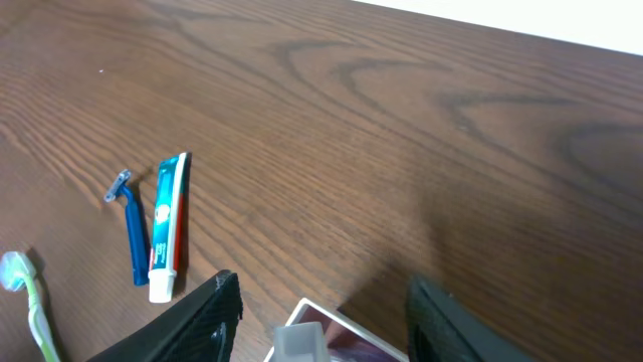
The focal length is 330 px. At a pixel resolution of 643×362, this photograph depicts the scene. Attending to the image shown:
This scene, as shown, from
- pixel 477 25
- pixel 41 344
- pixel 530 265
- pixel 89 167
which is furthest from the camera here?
pixel 89 167

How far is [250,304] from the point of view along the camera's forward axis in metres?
0.261

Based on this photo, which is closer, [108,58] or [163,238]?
[163,238]

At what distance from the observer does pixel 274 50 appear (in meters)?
0.379

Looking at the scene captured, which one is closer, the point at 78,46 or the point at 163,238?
the point at 163,238

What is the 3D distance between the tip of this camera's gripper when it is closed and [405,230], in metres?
0.177

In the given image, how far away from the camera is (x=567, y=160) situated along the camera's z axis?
251 mm

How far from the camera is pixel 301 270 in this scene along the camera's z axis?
263 millimetres

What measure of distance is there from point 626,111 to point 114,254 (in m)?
0.461

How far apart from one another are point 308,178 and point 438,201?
0.369 feet

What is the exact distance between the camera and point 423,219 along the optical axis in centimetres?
25.8

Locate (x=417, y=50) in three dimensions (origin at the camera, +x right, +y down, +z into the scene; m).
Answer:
(0.101, -0.131, 0.330)

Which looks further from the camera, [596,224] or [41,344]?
[41,344]

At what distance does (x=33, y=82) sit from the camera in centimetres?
46.9

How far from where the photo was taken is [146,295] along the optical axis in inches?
11.19

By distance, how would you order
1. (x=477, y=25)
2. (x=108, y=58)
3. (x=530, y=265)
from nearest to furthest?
(x=530, y=265) < (x=477, y=25) < (x=108, y=58)

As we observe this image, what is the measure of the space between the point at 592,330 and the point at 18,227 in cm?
52.5

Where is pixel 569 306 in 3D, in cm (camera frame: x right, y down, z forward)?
(16.5, 8.3, 21.2)

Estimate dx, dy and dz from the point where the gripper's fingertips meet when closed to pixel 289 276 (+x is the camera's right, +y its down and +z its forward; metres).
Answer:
(-0.023, 0.043, 0.169)

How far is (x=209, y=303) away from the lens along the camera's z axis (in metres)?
0.076

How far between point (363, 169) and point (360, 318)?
12.2 cm

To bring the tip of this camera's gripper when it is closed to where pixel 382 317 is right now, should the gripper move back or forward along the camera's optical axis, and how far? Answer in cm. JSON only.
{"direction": "forward", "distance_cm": 14.0}

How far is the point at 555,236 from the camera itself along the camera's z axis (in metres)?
0.231

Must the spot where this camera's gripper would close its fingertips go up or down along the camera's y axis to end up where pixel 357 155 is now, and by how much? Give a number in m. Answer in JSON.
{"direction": "up", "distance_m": 0.057}

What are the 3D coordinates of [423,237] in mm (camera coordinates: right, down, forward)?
(81, 45, 252)

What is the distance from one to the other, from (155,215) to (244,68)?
0.191 metres

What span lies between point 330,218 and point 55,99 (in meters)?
0.427
